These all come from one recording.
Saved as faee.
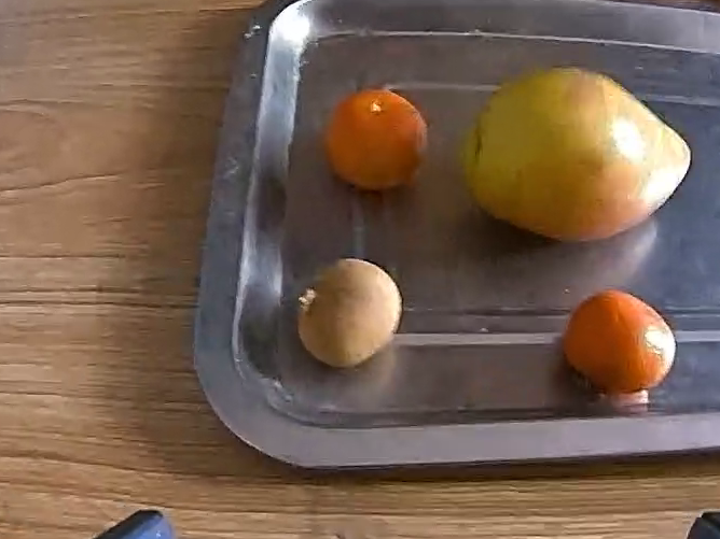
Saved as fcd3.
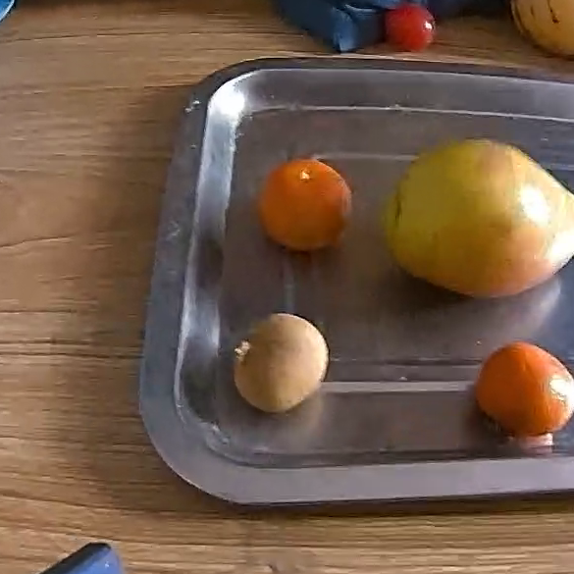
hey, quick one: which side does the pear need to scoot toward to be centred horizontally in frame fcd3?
Left.
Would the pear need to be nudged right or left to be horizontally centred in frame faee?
Left.
